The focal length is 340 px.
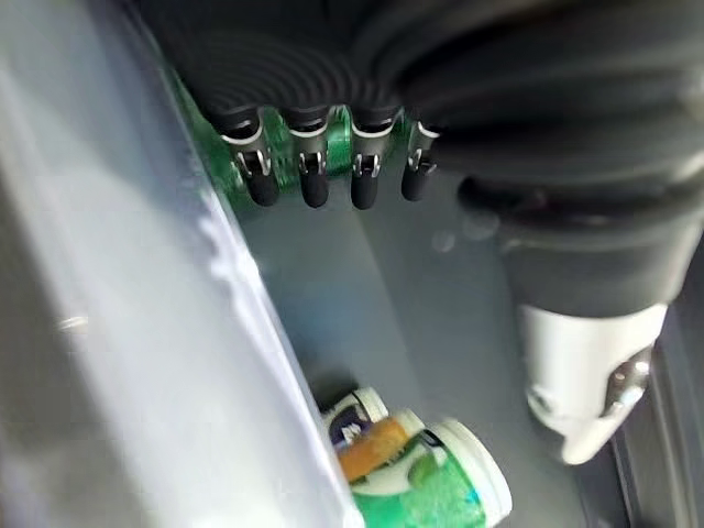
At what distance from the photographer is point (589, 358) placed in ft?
0.213

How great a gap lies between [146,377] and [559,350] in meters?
0.073

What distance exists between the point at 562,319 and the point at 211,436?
67 millimetres

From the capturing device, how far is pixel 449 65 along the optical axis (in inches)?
1.98

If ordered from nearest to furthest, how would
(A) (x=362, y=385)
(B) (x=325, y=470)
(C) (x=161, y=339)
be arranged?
(C) (x=161, y=339) < (B) (x=325, y=470) < (A) (x=362, y=385)

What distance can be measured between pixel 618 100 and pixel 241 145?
0.116 metres

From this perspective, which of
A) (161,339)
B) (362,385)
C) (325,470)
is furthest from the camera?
(362,385)

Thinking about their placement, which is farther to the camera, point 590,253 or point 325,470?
point 325,470

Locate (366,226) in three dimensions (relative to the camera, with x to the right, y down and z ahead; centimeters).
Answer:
(0.7, -5.8, 34.5)

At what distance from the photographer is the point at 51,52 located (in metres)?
0.049

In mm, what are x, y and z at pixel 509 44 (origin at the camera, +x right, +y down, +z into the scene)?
(19, -30, 42)

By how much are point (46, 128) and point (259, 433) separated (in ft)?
0.217

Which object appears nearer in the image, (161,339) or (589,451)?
(161,339)

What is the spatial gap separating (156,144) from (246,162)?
7.2 centimetres

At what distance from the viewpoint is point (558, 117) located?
45mm

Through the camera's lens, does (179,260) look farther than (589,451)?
No

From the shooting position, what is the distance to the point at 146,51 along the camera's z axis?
0.069m

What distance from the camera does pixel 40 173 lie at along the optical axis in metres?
0.047

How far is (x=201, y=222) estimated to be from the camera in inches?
4.24

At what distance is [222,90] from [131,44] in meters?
0.017

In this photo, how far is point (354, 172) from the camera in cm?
15.6

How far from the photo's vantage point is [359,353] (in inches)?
13.74

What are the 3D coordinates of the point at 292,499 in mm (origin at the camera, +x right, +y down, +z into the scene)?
(-14, 46, 72)
